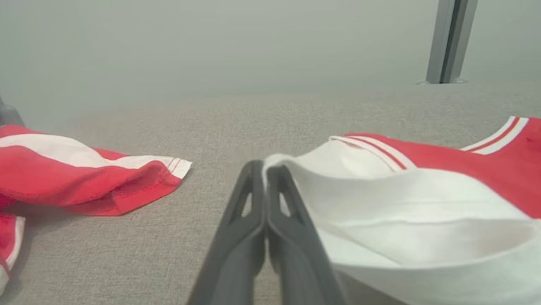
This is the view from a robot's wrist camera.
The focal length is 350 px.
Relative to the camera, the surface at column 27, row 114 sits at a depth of 82 centimeters.
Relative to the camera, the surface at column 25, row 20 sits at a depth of 68 centimeters.
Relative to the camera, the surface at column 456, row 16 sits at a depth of 64 centimeters.
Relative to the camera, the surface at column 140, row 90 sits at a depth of 76 centimeters.
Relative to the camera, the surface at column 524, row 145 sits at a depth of 28 centimeters.
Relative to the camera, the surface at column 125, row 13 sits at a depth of 66 centimeters.
